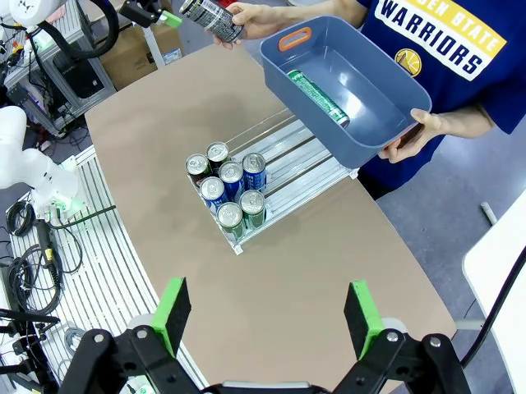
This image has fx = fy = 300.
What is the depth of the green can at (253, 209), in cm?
60.0
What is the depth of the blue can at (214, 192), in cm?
65.2
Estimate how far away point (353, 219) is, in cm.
72.5
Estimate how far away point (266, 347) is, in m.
0.627
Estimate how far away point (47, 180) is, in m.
0.756
